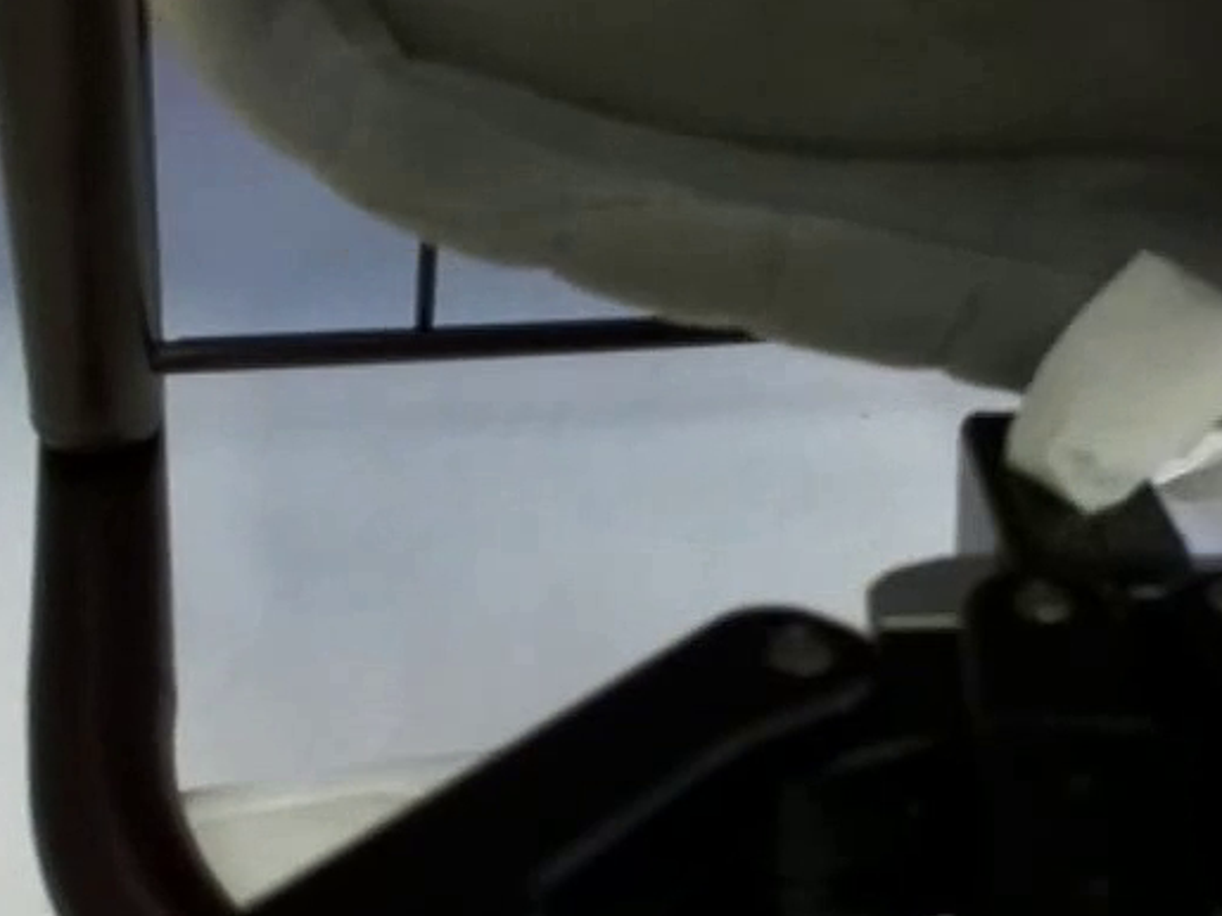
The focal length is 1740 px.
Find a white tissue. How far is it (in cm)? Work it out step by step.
Location: (1142, 380)
Opposite edges: (1070, 323), (1201, 454)
Size in the image = √((1201 − 1070)² + (454 − 323)²) = 185 px
True size ≈ 1.6 cm
Distance from the camera = focal length × true size / size in the image = 1740 × 1.6 / 185 = 15.0 cm
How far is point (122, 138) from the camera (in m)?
0.175
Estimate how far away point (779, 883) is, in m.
0.122
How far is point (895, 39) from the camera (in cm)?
16.0
